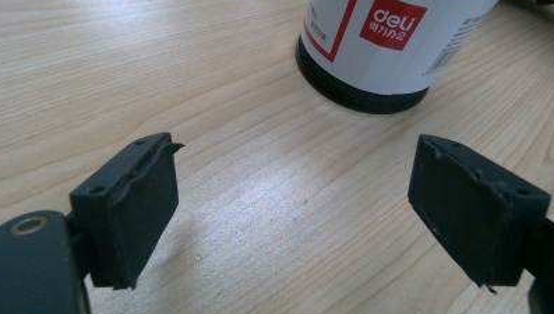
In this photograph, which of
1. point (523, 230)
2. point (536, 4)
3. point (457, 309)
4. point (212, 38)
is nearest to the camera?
point (523, 230)

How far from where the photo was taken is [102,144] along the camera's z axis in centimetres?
13.6

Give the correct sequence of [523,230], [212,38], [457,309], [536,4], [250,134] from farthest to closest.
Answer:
[536,4] → [212,38] → [250,134] → [457,309] → [523,230]

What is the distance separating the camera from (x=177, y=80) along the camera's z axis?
0.528ft

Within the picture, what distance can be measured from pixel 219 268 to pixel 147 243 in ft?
0.135

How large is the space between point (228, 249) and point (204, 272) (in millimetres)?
12

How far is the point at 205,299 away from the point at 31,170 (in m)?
0.091

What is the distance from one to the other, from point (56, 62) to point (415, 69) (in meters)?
0.181

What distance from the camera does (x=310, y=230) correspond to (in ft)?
0.418

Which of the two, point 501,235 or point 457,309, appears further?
point 457,309

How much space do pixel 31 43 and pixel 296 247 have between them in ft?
0.574

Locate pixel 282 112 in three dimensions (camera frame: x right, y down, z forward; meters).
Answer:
(0.003, -0.023, 0.159)

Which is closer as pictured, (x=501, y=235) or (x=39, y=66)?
(x=501, y=235)

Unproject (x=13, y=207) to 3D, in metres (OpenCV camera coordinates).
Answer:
(-0.103, 0.020, 0.117)

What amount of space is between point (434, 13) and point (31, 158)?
0.580 feet

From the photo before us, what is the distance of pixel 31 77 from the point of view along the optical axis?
149 millimetres

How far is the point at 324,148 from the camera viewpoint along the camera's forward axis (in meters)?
0.150

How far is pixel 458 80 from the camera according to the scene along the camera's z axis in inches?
7.51

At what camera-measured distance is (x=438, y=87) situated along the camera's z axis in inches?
7.28

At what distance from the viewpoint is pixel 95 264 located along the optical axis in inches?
2.71

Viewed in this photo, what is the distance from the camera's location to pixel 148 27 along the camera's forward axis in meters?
0.179

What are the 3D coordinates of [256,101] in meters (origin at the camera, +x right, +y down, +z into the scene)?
(-0.011, -0.030, 0.160)

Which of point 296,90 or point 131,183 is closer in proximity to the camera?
point 131,183
